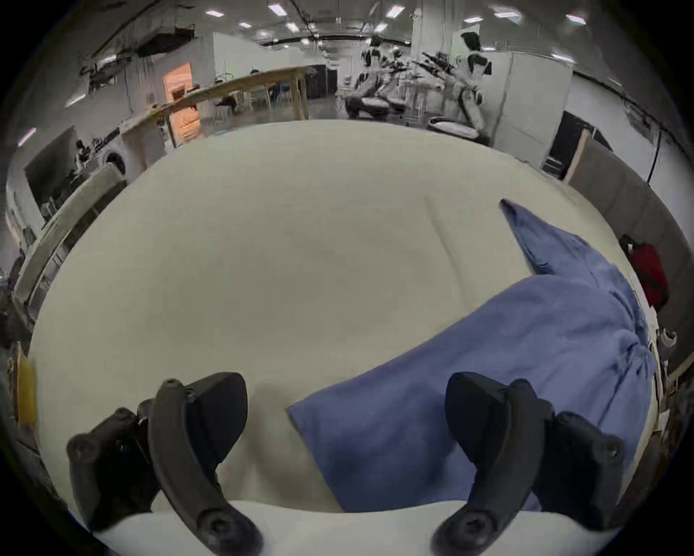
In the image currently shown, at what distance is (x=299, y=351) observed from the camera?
120mm

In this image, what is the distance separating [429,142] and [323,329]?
57.3 centimetres

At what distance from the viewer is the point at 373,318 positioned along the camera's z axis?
135mm

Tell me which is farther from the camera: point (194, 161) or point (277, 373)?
point (194, 161)

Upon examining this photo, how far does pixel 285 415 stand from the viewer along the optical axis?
96 millimetres

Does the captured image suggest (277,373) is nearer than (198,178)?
Yes

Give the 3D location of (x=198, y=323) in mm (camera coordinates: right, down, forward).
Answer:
(-112, 33, 126)

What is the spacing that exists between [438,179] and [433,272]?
0.212m

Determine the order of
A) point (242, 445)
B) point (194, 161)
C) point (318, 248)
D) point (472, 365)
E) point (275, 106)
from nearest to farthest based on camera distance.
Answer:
point (242, 445) < point (472, 365) < point (318, 248) < point (194, 161) < point (275, 106)

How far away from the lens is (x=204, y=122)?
3.768 metres

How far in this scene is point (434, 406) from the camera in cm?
9.6

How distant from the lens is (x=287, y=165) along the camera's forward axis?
299mm

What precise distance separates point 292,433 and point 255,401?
2.8 cm

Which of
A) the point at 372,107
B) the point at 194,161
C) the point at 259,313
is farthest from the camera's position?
the point at 372,107

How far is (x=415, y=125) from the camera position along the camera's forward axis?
99.95 inches

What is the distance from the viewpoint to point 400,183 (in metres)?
0.262

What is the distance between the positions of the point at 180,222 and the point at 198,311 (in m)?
0.161

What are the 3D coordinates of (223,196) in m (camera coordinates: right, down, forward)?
(-0.173, -0.115, 0.240)

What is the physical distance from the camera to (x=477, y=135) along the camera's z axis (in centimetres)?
153.0

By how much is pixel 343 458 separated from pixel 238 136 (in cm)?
77.5

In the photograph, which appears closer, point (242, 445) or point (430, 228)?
point (242, 445)

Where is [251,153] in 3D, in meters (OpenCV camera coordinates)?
(-0.208, -0.270, 0.359)

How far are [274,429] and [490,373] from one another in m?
0.135
